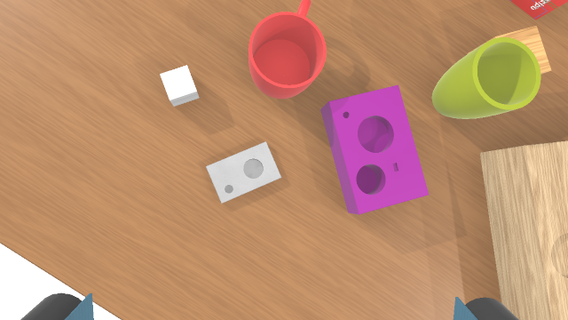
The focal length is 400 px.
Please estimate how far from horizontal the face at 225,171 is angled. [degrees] approx. 0 degrees
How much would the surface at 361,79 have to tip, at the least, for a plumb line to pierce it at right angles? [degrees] approx. 0 degrees
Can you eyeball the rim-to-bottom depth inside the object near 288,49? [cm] approx. 5 cm
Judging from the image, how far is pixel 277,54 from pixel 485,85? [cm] approx. 23 cm
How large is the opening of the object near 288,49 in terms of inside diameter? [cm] approx. 7 cm
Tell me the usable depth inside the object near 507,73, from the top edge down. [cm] approx. 9 cm
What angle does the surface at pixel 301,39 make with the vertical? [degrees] approx. 5 degrees
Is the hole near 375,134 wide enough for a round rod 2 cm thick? yes
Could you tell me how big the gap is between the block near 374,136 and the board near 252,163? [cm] approx. 6 cm
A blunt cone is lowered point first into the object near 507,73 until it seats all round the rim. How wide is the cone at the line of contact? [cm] approx. 6 cm
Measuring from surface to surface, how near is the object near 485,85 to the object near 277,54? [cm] approx. 13 cm
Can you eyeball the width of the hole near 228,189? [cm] approx. 1 cm
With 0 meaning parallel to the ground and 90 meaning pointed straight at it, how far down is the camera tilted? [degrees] approx. 81 degrees
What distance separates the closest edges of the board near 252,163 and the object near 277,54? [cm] approx. 5 cm
